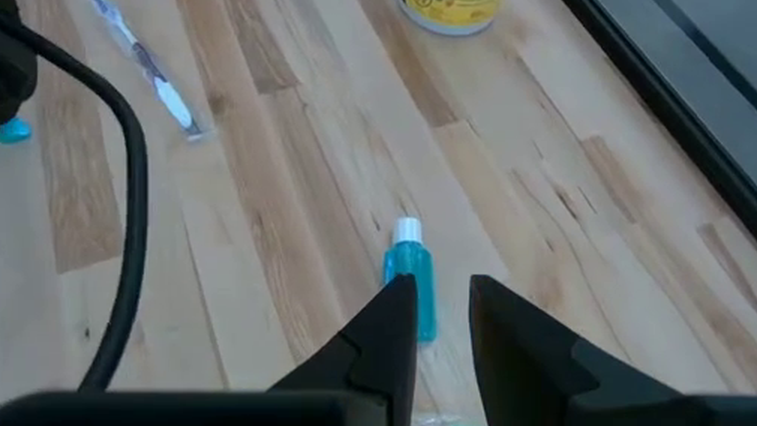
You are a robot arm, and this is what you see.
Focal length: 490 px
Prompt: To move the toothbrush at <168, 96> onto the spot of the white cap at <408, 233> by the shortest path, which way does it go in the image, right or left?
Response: right

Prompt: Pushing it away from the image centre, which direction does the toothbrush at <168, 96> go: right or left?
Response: left

